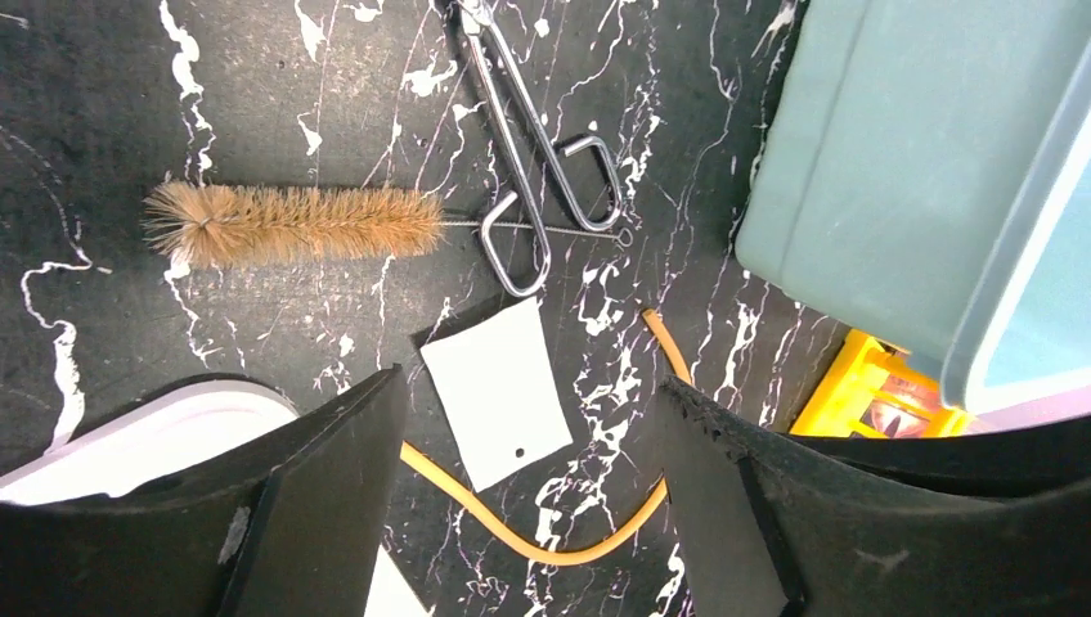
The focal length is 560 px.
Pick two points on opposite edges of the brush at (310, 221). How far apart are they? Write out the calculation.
Physical size ≈ 2.5 cm
Endpoints: (309, 259), (312, 188)
Size in the image = √((312 - 309)² + (259 - 188)²) = 71 px
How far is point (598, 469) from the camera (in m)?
0.349
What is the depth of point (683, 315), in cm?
33.7
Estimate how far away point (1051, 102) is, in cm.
19.5
